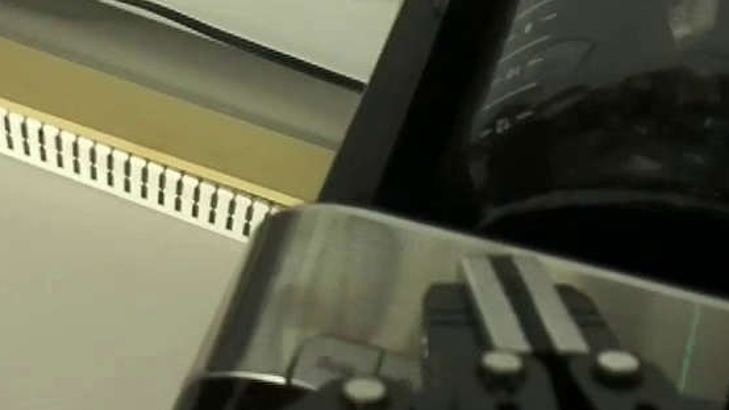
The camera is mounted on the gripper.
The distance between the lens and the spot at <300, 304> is 0.20 meters.
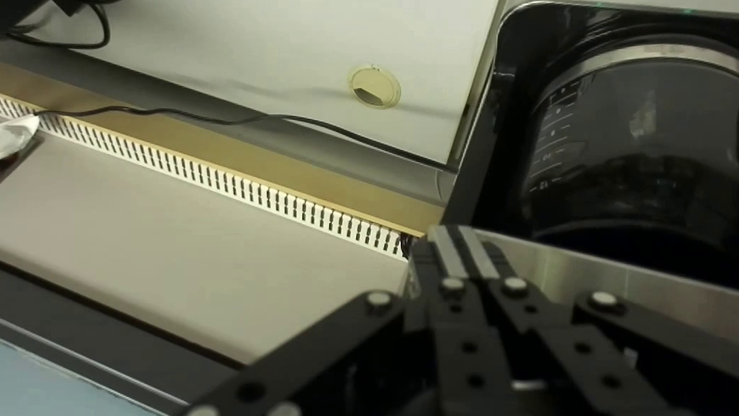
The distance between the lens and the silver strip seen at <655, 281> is 0.18 meters.
